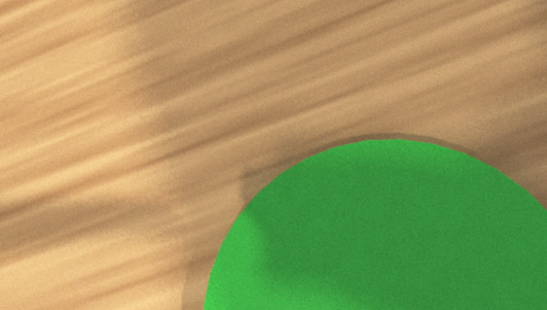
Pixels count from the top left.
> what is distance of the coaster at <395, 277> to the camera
~6.0 in
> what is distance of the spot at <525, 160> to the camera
~6.2 in
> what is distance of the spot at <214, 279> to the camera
~6.4 in
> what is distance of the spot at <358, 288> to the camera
~6.1 in
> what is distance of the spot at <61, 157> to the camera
~7.3 in
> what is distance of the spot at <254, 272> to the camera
~6.3 in
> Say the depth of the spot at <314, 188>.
~6.4 in
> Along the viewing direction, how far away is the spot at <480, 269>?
~5.9 in
